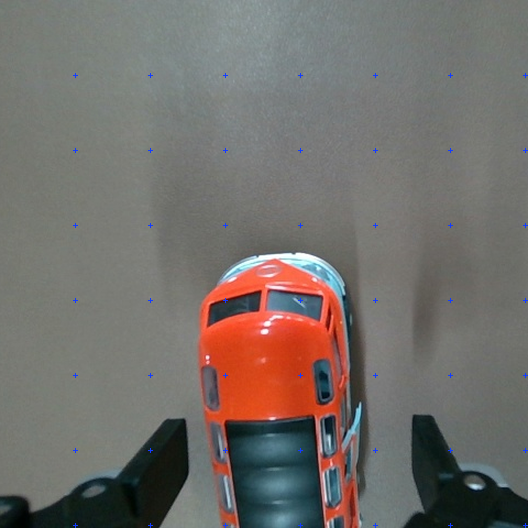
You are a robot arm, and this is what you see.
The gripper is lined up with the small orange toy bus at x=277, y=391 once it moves 4 millimeters left and 30 millimeters up.
